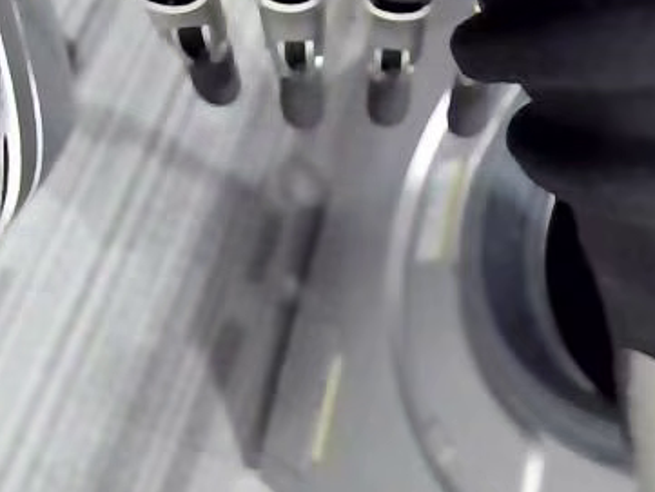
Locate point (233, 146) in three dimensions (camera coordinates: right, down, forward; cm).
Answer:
(-10.8, -11.5, 63.5)

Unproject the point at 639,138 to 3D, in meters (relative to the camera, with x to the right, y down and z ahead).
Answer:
(0.032, -0.011, 0.055)

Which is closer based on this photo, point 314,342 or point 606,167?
point 606,167

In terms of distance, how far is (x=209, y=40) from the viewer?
137mm

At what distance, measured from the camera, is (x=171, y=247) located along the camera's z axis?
596mm

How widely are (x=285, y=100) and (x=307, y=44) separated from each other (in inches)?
0.95

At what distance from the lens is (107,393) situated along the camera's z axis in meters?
0.564

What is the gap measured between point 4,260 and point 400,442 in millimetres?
392

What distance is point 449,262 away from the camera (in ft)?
1.409

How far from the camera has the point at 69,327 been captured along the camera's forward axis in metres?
0.551

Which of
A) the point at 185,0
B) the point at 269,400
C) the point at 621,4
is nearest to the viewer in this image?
the point at 621,4

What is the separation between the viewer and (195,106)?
61.6 centimetres

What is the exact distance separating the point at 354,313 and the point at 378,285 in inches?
1.65

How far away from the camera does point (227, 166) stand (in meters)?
0.630

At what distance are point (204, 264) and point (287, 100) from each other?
0.470 meters

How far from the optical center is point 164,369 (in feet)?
1.931

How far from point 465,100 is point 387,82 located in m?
0.023

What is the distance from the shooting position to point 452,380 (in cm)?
38.8

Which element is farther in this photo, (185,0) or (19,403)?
(19,403)

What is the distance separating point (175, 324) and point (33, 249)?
15.2 centimetres

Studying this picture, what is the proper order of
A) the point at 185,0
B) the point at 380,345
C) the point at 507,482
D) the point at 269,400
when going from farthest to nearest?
the point at 269,400
the point at 380,345
the point at 507,482
the point at 185,0

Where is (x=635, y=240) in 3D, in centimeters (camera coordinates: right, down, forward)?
(3.6, -0.1, 6.3)

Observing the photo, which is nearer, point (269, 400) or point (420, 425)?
point (420, 425)
